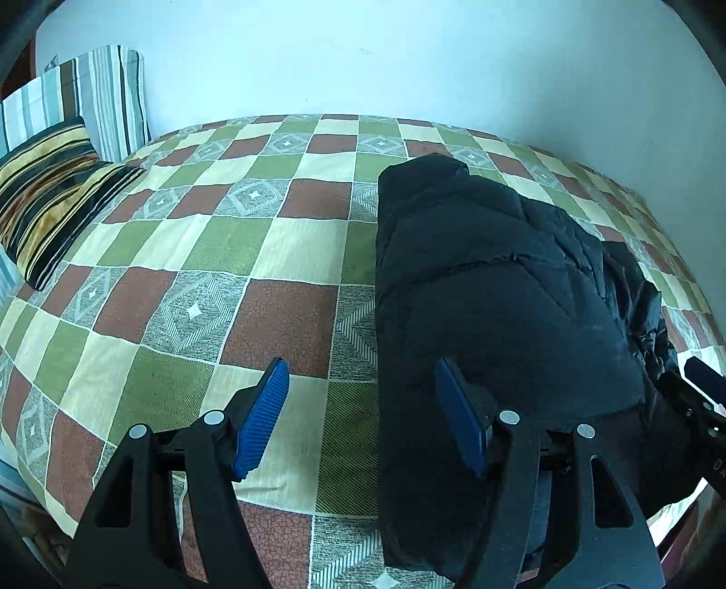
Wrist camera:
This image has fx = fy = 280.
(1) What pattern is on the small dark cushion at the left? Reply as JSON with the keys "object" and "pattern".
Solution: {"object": "cushion", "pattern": "stripes"}
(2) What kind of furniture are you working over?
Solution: A bed
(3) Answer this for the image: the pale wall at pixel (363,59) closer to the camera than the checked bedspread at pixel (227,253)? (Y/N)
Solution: N
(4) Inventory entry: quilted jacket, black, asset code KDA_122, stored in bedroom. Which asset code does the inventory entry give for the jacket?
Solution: KDA_122
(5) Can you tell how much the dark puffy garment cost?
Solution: No, I can't tell its price from the photo.
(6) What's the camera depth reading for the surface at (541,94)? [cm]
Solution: approx. 55.5 cm
